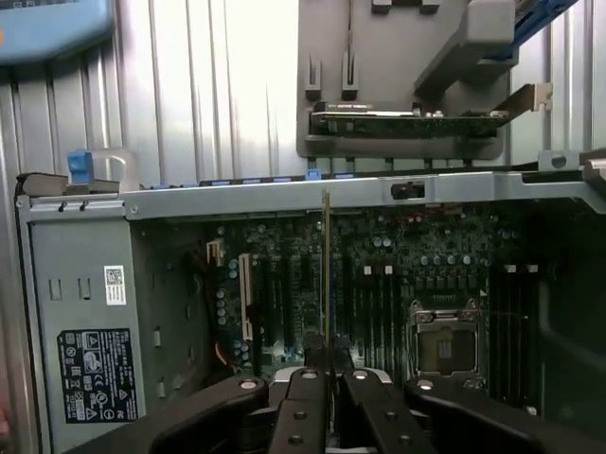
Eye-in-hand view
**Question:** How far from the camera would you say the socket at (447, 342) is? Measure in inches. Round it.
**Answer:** 15 in

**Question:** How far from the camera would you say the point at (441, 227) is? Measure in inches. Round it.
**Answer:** 14 in

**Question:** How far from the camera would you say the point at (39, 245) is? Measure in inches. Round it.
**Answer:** 9 in

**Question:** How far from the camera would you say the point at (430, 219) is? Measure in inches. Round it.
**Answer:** 14 in

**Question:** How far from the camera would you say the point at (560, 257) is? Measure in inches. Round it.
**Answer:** 13 in

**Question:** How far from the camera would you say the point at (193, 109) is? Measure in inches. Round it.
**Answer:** 15 in

